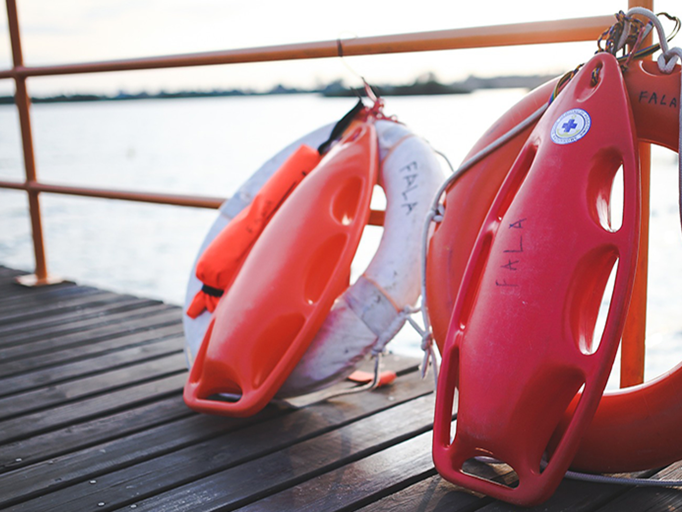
Question: Report the longest visible dimension of the white life ring at (379,278). Round it.
Answer: 2 ft

Question: Please report the distance between the lens and the black strap at (341,127).
Options: 6 ft | 9 ft
Answer: 9 ft

